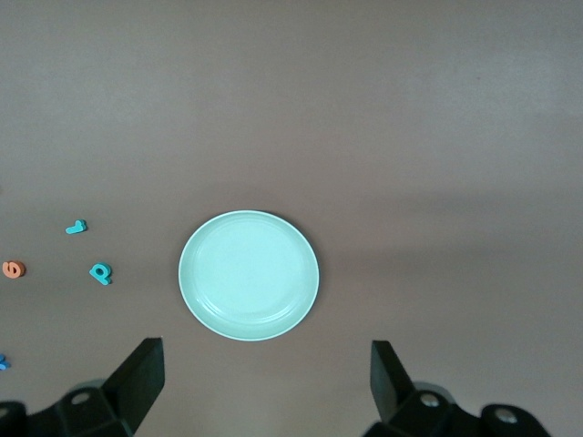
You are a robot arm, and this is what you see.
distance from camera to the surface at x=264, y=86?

About 461 mm.

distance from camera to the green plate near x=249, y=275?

About 519 mm.

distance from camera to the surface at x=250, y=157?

About 483 mm.

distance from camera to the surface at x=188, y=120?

About 472 mm.

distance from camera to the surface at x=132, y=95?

About 464 mm.

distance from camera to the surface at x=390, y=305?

About 534 mm.

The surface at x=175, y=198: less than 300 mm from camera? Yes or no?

No.

